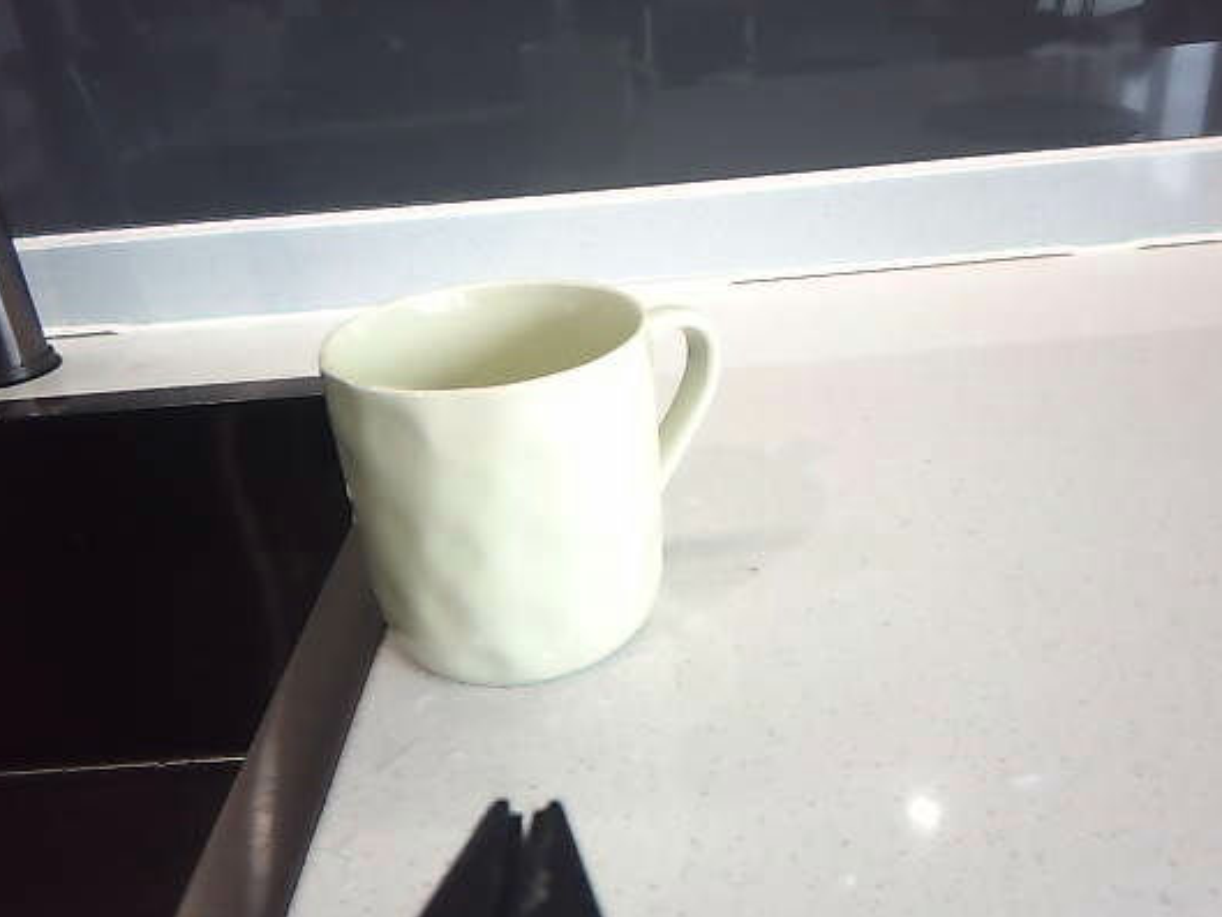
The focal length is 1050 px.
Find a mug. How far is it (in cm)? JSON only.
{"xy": [507, 446], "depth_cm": 25.3}
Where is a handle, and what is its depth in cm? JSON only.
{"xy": [701, 370], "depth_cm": 34.0}
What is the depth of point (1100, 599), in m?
0.306
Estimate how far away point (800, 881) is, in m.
0.226
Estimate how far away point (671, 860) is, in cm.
23.4
